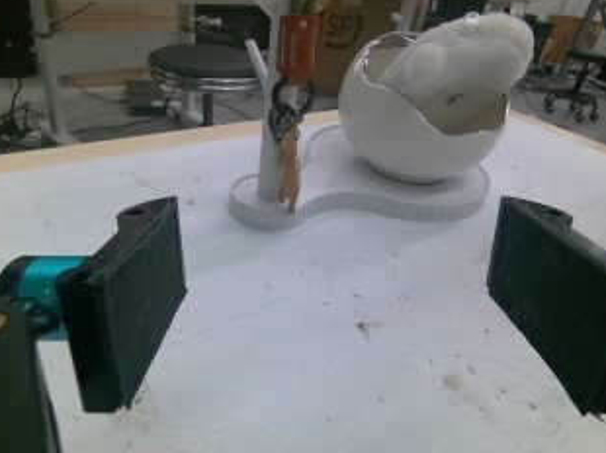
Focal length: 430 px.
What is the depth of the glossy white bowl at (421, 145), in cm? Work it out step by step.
Physical size ≈ 12.2 cm
Edge pixels: (347, 75), (482, 157)
Apparent size = sqrt((482 - 347)^2 + (157 - 75)^2) = 158 px
Distance = focal length * physical size / apparent size = 430 * 12.2 / 158 = 33.2 cm
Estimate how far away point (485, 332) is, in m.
0.238
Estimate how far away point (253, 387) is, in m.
0.190
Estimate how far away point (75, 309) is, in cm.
6.7
